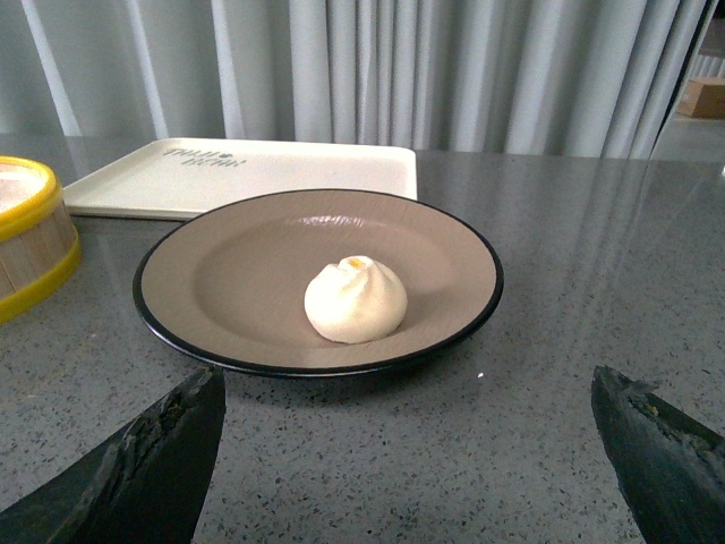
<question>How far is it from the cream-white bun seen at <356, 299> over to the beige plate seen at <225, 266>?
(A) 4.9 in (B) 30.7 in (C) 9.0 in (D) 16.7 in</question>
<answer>A</answer>
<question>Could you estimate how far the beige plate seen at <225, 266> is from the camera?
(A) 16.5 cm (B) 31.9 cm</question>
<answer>B</answer>
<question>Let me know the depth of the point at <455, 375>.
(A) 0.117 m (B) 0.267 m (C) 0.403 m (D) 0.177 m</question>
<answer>B</answer>
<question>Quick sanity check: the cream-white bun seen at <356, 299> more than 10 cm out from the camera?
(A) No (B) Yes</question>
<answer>B</answer>
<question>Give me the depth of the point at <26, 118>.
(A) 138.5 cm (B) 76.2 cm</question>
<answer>B</answer>
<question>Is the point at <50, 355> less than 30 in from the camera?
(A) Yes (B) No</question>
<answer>A</answer>
